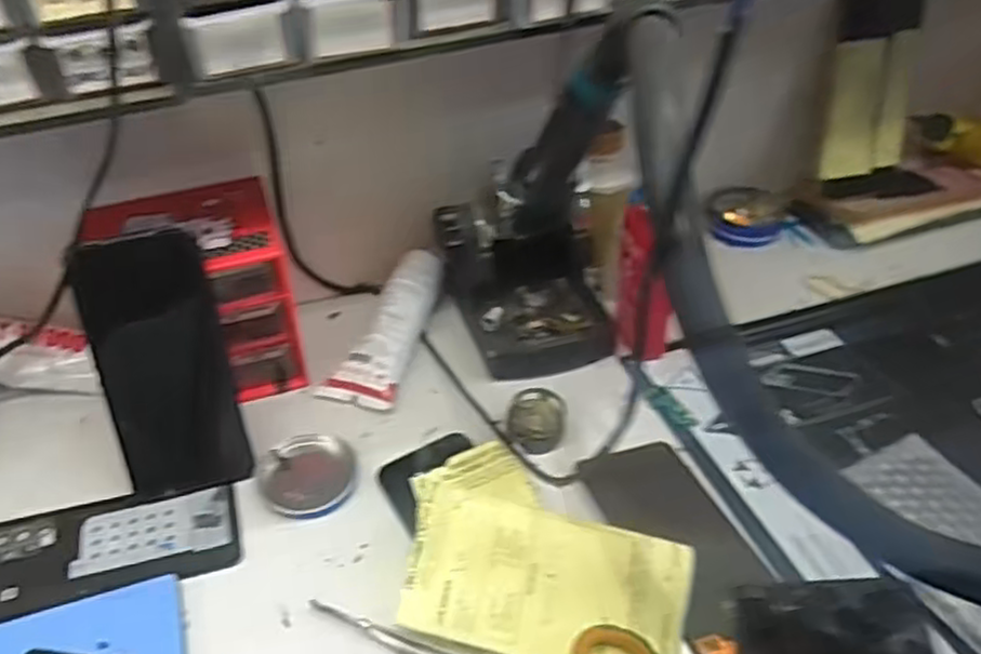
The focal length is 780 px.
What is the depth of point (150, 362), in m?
0.476
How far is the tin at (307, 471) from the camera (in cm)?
49.9
